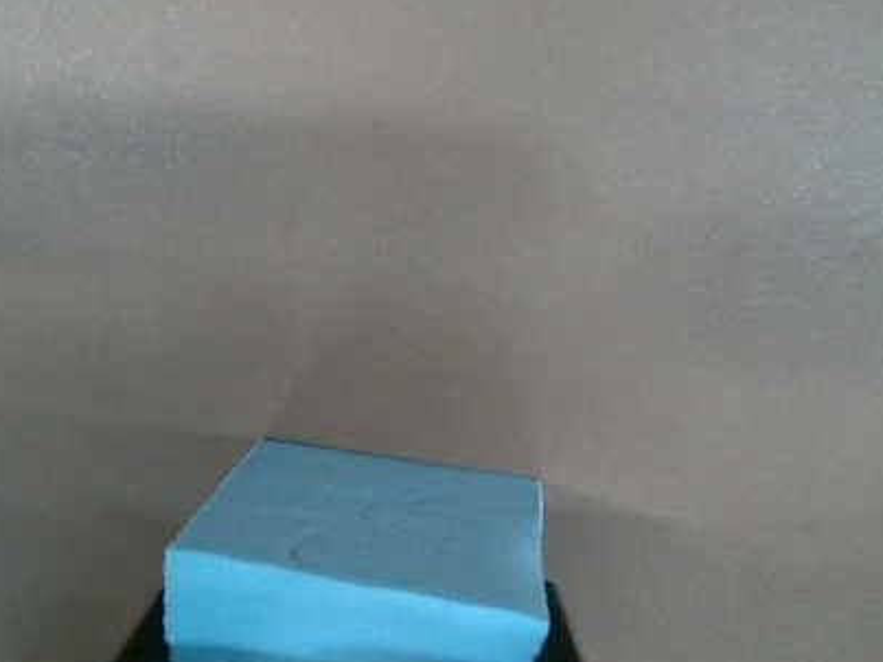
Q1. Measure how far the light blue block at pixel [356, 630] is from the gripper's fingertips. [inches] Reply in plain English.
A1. Distance from the fingertips to the light blue block at pixel [356, 630]: 1.3 in.

